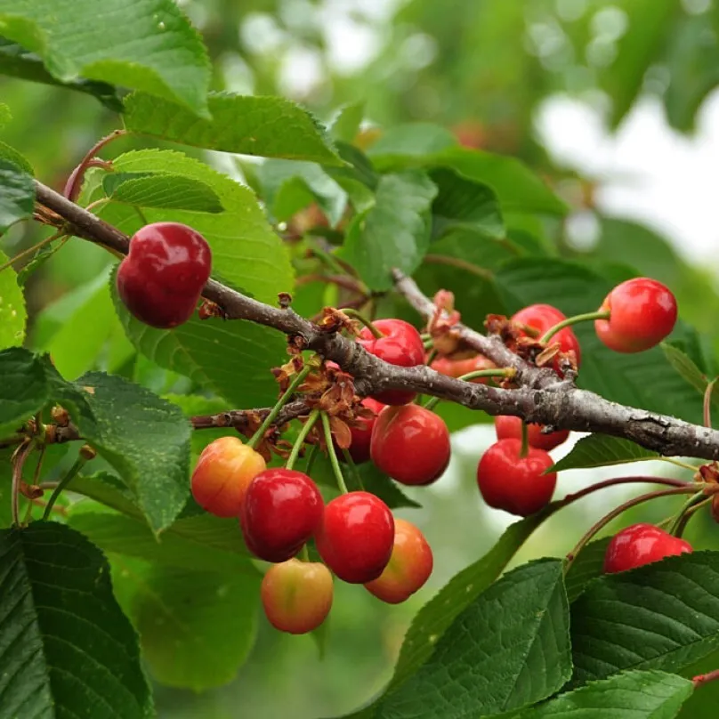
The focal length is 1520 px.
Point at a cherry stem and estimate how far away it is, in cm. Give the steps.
Position in the image: (621, 509)
Edge pixels: (564, 562), (699, 482)
Apparent size = √((699 - 564)² + (562 - 482)²) = 157 px
Actual size ≈ 4.1 cm
Distance = focal length × actual size / apparent size = 1520 × 4.1 / 157 = 39.7 cm
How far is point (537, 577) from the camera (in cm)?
38.0
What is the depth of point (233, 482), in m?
0.35
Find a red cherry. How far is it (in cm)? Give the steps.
Position in the image: (164, 273)
Edge pixels: (148, 324), (180, 223)
Apparent size = √((180 - 148)² + (324 - 223)²) = 106 px
Actual size ≈ 2.2 cm
Distance = focal length × actual size / apparent size = 1520 × 2.2 / 106 = 31.5 cm
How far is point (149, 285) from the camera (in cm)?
31.6
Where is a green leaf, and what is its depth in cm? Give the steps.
Position in the image: (235, 126)
Edge pixels: (125, 112), (329, 141)
Apparent size = √((329 - 125)² + (141 - 112)²) = 206 px
Actual size ≈ 4.7 cm
Distance = focal length × actual size / apparent size = 1520 × 4.7 / 206 = 34.7 cm
